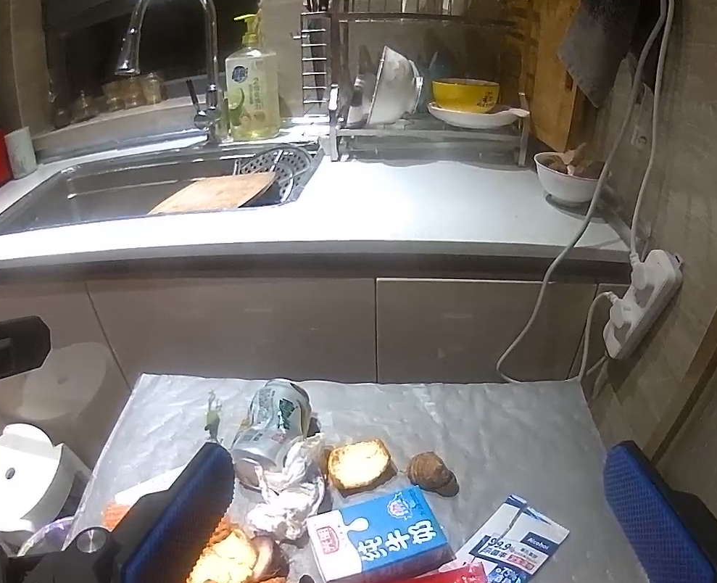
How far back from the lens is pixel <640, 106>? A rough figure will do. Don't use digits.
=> forty-six centimetres
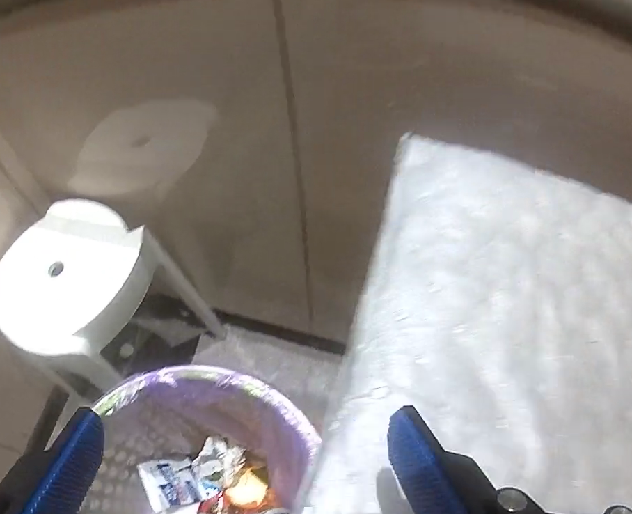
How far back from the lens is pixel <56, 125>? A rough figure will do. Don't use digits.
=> fifty-three centimetres
